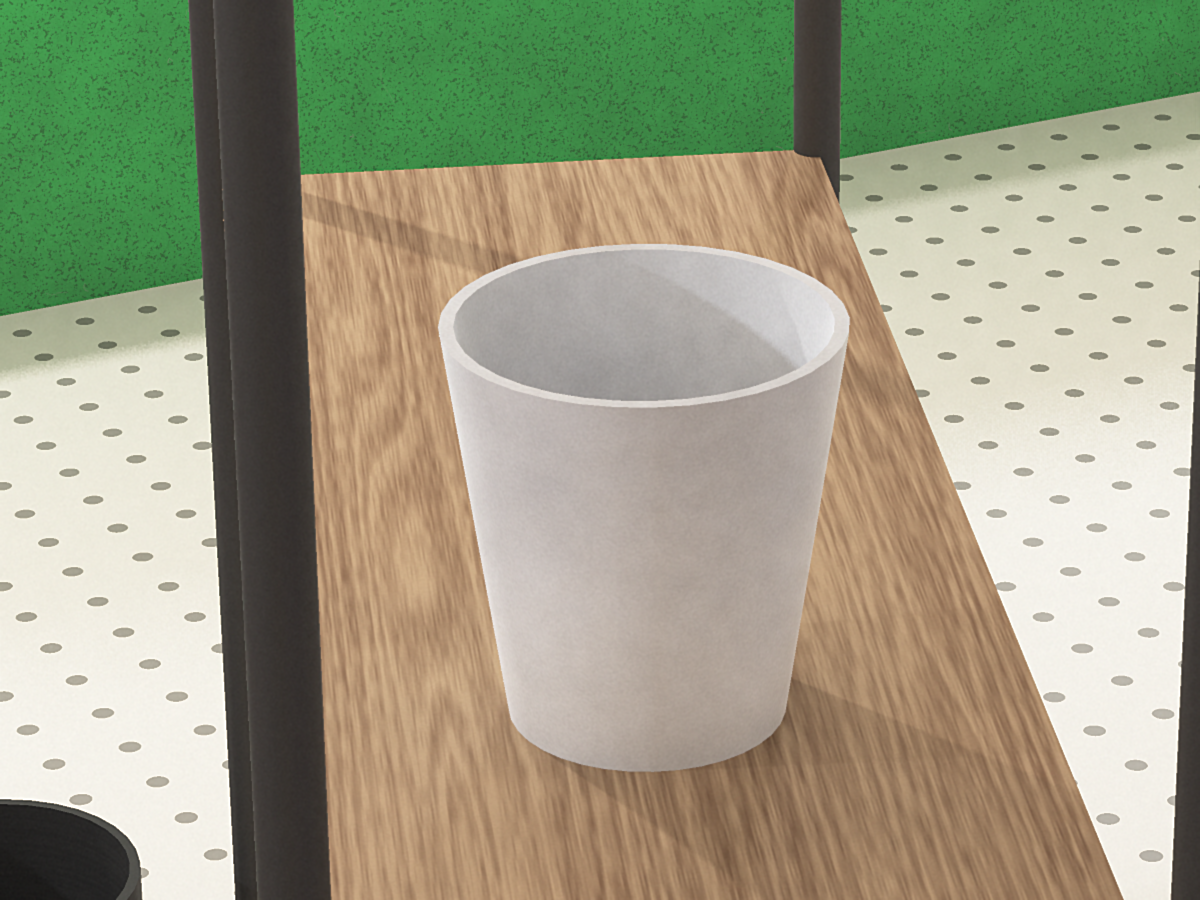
Prompt: Where along the depth axis is the cup seen at column 645, row 499, counting from the camera?
Response: 906 millimeters

Prompt: Where along the depth axis is the surface at column 61, row 865, counting from the camera?
Response: 1347 millimeters

Prompt: Where along the depth axis is the surface at column 678, row 899, counting from the camera?
Response: 896 millimeters

